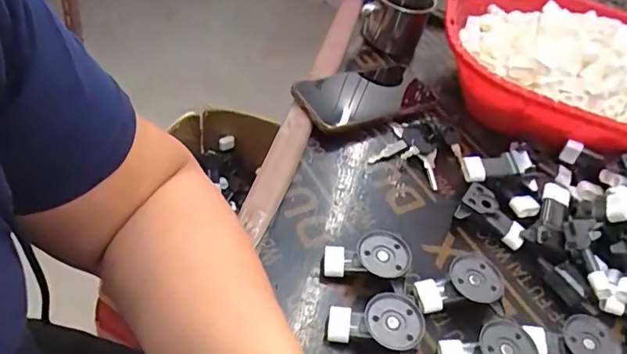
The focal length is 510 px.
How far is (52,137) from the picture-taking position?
29.2cm

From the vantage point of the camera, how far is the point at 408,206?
0.487 m

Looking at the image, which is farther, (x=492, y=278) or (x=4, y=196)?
(x=492, y=278)

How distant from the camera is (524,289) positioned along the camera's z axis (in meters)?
0.451

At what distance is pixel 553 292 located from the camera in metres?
0.441

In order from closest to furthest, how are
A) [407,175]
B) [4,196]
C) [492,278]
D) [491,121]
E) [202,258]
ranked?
[4,196]
[202,258]
[492,278]
[407,175]
[491,121]

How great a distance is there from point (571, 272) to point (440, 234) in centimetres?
11.1

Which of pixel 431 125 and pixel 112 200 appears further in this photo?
pixel 431 125

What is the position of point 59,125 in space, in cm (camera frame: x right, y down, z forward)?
(-14.5, -2.9, 29.3)

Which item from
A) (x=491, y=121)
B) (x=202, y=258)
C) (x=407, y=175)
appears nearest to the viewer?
(x=202, y=258)

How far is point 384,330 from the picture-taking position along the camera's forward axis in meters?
0.369

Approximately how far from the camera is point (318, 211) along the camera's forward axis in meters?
0.460

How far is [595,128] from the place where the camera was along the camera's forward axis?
0.498m

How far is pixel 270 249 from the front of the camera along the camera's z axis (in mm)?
427

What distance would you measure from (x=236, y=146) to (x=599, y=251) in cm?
55.0

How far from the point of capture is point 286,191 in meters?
0.477

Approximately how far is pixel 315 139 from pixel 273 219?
11.3cm

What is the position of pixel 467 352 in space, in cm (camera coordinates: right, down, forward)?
(11.4, 13.0, 38.0)

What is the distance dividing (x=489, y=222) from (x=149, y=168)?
0.991 feet

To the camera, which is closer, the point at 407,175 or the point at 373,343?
the point at 373,343

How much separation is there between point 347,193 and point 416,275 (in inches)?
3.97

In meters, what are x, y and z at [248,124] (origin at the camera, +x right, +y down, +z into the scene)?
(-0.103, -0.082, 0.808)

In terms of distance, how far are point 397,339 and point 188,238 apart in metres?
0.163
